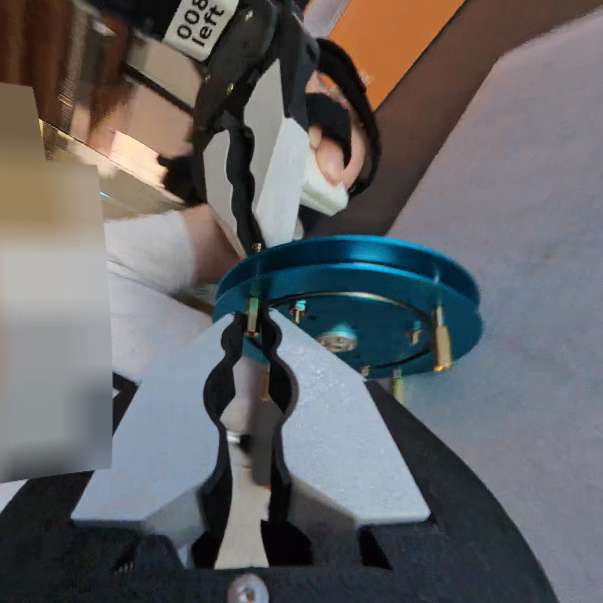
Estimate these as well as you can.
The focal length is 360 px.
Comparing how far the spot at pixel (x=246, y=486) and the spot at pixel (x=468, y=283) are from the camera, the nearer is the spot at pixel (x=468, y=283).
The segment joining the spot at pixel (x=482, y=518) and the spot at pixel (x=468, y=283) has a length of 96 mm.
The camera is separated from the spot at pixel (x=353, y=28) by 390 mm.
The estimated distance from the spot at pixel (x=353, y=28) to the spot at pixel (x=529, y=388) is 376 mm.
